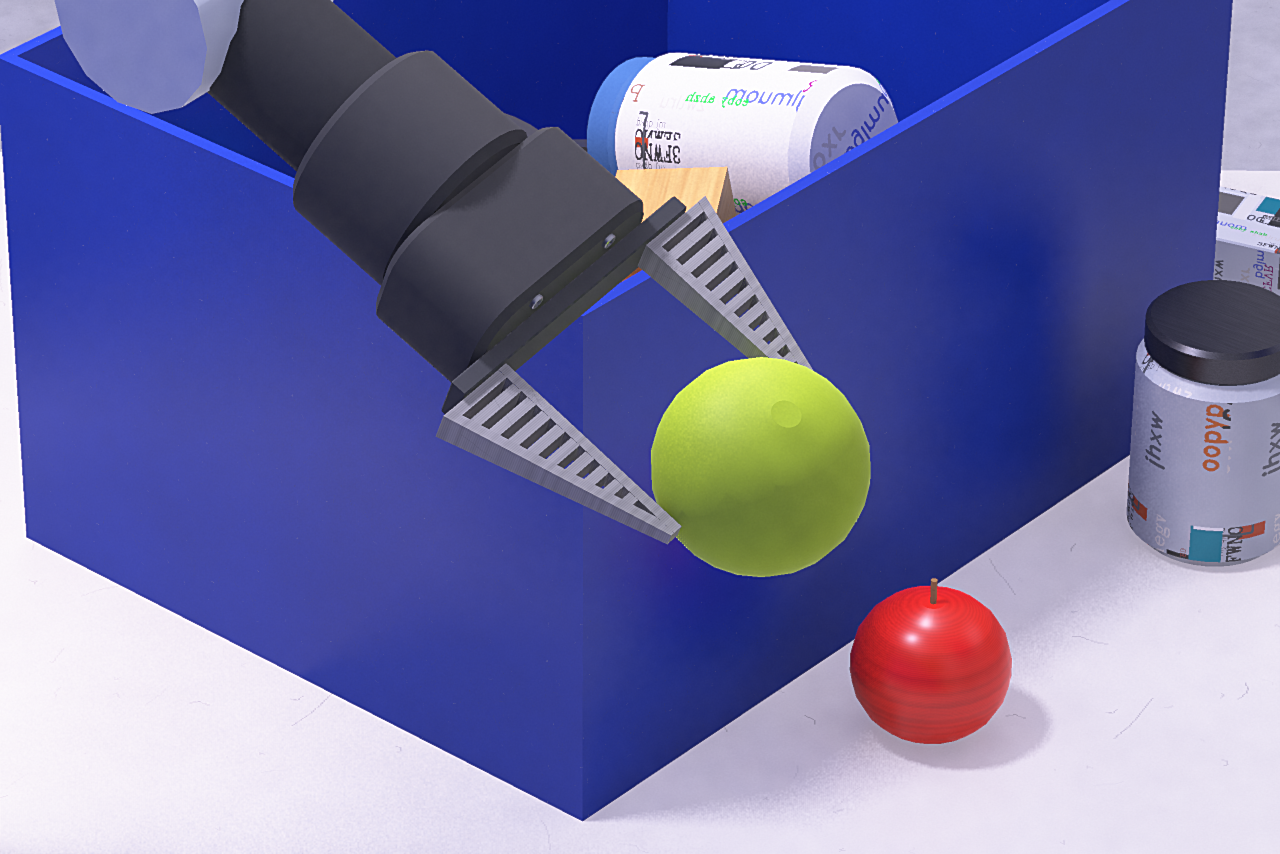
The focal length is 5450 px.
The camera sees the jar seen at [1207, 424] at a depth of 216 centimetres.
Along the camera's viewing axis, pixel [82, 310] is 213 centimetres out.
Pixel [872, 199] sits 205 centimetres from the camera.
